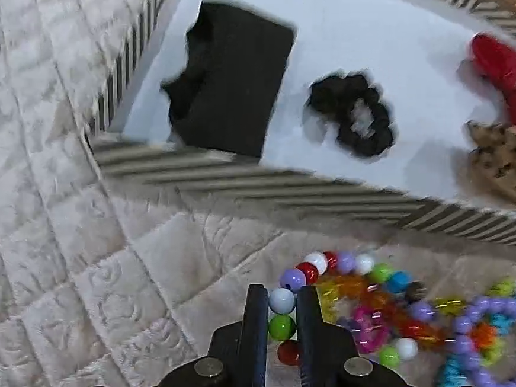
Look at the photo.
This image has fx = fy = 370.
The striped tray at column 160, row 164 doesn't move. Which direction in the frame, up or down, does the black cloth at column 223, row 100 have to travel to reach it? Down.
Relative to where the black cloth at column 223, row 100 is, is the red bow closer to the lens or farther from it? Farther.
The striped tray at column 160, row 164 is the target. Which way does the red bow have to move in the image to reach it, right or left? Left.
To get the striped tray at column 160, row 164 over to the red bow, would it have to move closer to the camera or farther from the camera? Farther.
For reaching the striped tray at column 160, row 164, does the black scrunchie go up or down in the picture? Down.
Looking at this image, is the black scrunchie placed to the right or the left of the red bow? Left.
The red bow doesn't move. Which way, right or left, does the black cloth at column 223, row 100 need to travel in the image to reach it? Right.
